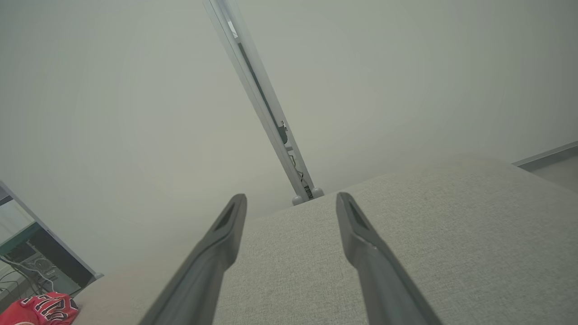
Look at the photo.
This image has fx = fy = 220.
Seen from the camera, the spot at pixel x=258, y=306 lies at a depth of 29.1 cm.
The depth at the spot at pixel x=362, y=84 is 63.4 cm.
The spot at pixel x=308, y=132 has a depth from the camera of 70.5 cm.
Of the spot at pixel x=58, y=203 and the spot at pixel x=302, y=27, the more distant from the viewpoint is the spot at pixel x=58, y=203.
Relative to the camera, the spot at pixel x=256, y=154 sits at a depth of 72.9 cm.
The picture puts the spot at pixel x=114, y=250 at a depth of 90.7 cm.
